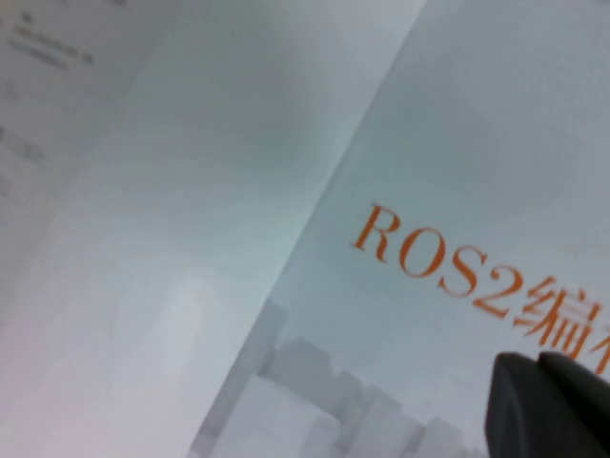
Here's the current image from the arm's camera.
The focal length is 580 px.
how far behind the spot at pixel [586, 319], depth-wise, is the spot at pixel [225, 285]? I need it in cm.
The spot at pixel [225, 285] is 3.3 cm farther back.

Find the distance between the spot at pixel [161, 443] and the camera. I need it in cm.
Close to 20.8 cm.

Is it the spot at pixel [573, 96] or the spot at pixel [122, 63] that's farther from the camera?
The spot at pixel [122, 63] is deeper.

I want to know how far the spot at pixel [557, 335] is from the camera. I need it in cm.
It's about 17.9 cm away.

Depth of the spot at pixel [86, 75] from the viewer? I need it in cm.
That's 23.8 cm.

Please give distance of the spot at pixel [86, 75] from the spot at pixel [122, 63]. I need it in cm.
approx 1.6 cm

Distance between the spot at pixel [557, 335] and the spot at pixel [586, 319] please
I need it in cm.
roughly 1.0 cm

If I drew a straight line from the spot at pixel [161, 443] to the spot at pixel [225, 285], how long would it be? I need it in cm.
roughly 6.0 cm

